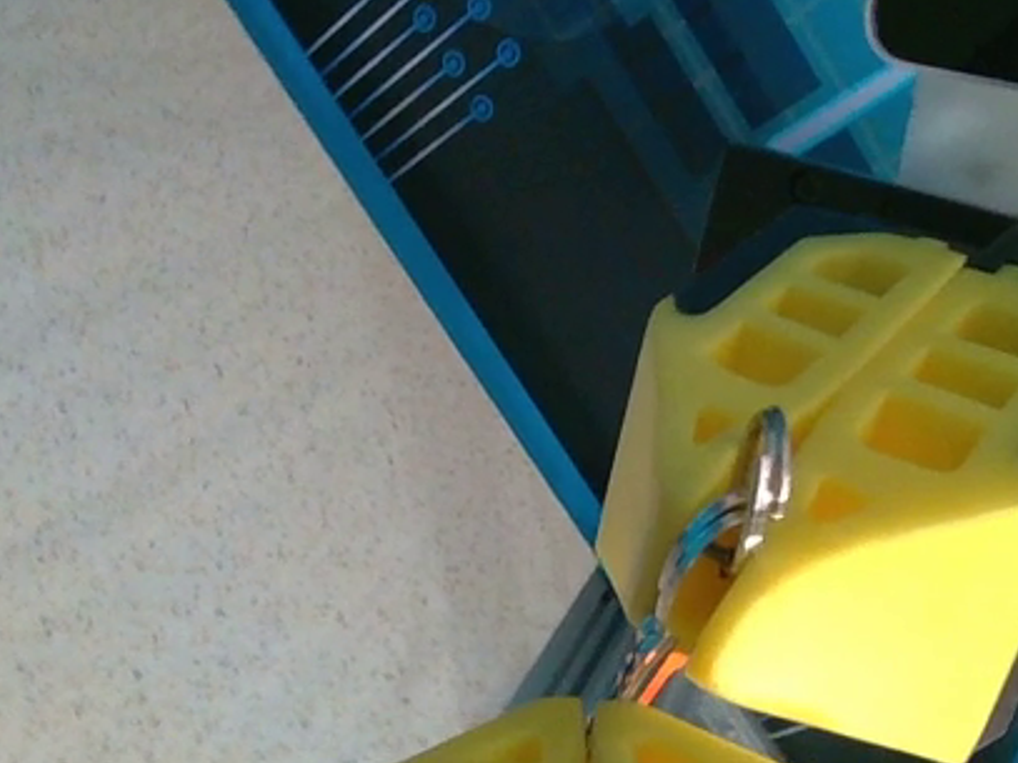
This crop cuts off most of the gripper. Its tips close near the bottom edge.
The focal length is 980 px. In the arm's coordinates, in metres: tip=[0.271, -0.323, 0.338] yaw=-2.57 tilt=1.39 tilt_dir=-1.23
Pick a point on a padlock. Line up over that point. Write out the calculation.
Padlock: at (696, 561)
Going straight down, the gripper lands at: (590, 754)
Offset right in the image ≈ -0.006 m (measured in the arm's xy plane; from this camera angle, the point appears right of the landing spot)
Offset up in the image ≈ 0.011 m
Image right, in the arm's axes = (cos(yaw), sin(yaw)) = (cos(-2.57), sin(-2.57)) = (-0.841, -0.541)
Image up, in the arm's axes = (-sin(yaw), cos(yaw)) = (0.541, -0.841)
Move = offset right · image right + offset up · image up = -0.006 · (-0.841, -0.541) + 0.011 · (0.541, -0.841) = (0.011, -0.006) m
New position = tip + move = (0.271, -0.323) + (0.011, -0.006) = (0.282, -0.329) m
Length of the move = √(0.011² + (-0.006)²) = 0.013 m
Already lined up (within 0.02 m)? 0.013 < 0.02, so yes
